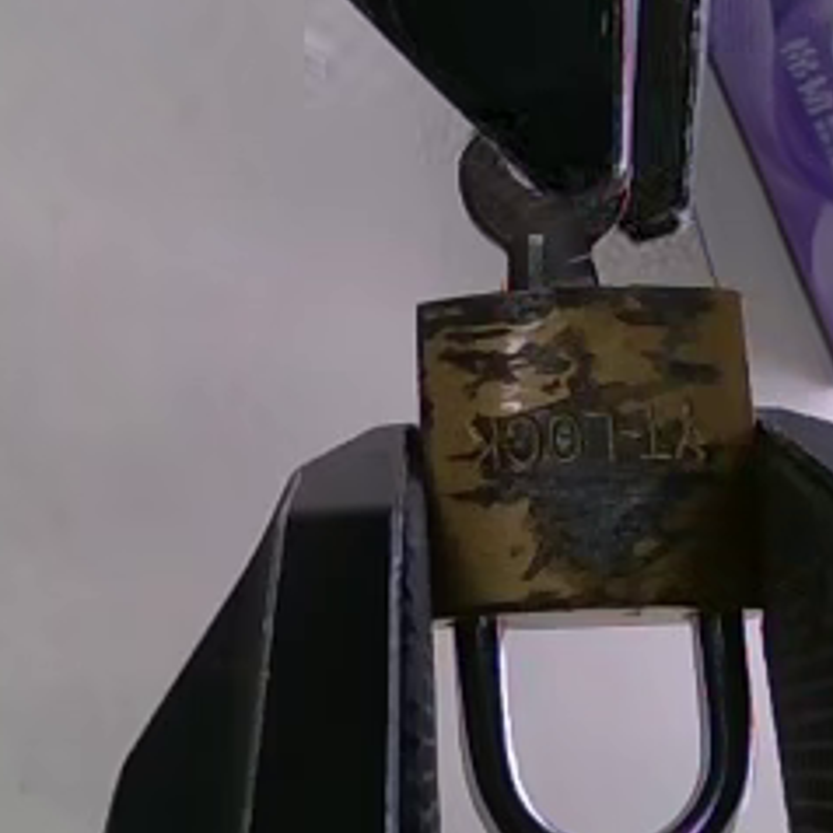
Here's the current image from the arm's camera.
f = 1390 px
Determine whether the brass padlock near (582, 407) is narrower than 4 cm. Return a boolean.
true
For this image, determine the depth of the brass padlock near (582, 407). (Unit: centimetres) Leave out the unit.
10
